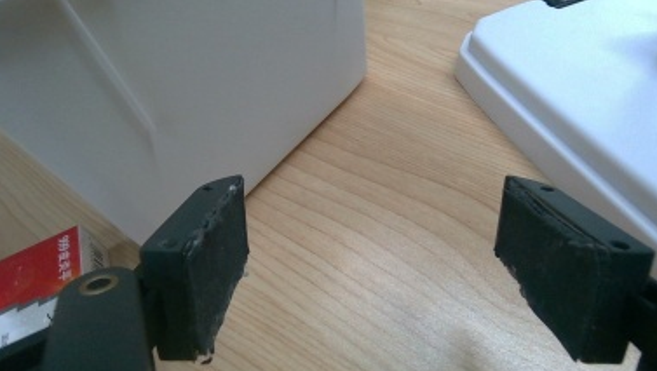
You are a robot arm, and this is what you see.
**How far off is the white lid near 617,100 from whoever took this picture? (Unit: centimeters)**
15.3cm

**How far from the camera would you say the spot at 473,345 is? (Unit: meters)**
0.133m

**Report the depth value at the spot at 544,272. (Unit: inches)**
3.0in

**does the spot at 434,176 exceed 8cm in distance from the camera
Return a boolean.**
true

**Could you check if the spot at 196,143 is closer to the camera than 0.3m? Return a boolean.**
true

